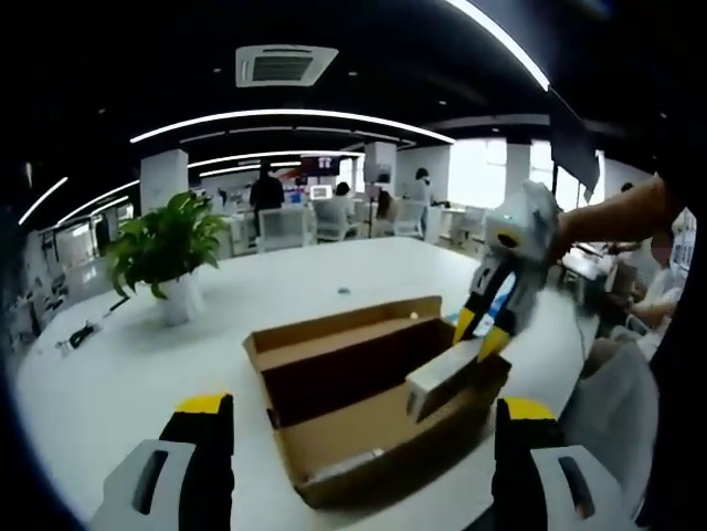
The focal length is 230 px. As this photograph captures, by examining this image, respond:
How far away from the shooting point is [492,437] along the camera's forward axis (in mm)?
243

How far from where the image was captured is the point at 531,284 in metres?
0.211

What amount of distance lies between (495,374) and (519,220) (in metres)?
0.210

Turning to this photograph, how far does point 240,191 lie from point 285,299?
6496mm

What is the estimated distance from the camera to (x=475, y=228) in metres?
4.095

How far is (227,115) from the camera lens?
247.9 centimetres

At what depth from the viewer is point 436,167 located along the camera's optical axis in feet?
16.596

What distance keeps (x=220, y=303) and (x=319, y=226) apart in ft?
7.527

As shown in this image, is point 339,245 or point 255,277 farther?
point 339,245

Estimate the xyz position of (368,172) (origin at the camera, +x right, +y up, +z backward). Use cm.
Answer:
(4.0, 189.5, -343.1)

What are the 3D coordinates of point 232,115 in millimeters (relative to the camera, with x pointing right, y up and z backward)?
(-2176, 2836, -2535)

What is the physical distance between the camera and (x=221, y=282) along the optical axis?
2.391ft

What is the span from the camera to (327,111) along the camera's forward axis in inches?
124.46

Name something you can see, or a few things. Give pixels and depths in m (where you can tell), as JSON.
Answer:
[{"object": "box", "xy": [376, 382], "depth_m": 0.347}, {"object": "table", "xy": [99, 387]}]

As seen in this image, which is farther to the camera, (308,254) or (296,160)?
(296,160)

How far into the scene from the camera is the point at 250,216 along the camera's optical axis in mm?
2597

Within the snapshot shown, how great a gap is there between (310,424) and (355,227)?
2.701m

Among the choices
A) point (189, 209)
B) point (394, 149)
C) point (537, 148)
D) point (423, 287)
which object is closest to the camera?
point (189, 209)
